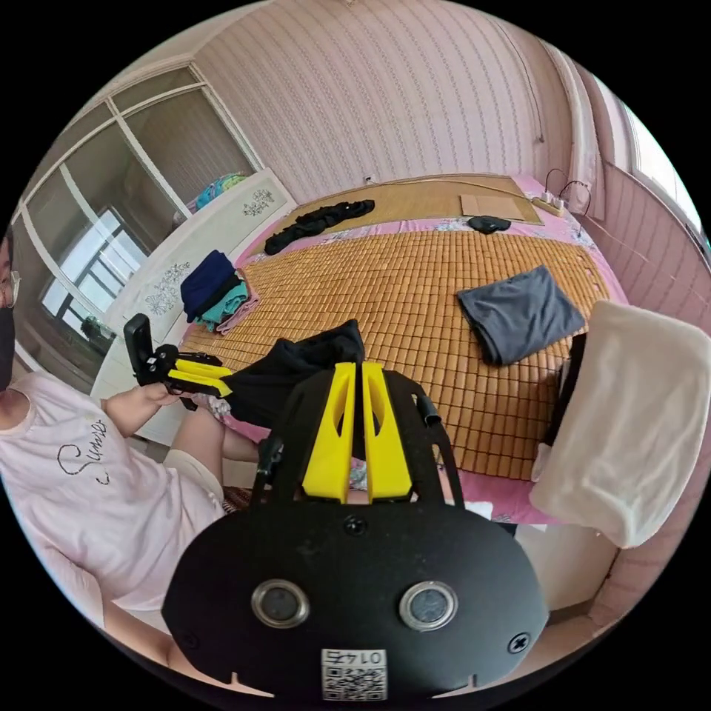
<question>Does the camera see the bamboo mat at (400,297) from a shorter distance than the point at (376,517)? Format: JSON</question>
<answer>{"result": false}</answer>
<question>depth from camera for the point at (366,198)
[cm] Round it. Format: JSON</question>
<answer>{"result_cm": 133}</answer>
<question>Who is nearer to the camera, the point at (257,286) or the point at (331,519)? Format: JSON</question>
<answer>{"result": "point at (331,519)"}</answer>
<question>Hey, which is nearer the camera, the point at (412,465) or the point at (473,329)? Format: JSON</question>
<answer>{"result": "point at (412,465)"}</answer>
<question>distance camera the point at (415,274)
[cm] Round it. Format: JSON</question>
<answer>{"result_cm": 69}</answer>
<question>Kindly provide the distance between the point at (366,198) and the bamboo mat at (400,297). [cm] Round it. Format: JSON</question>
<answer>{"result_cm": 126}</answer>
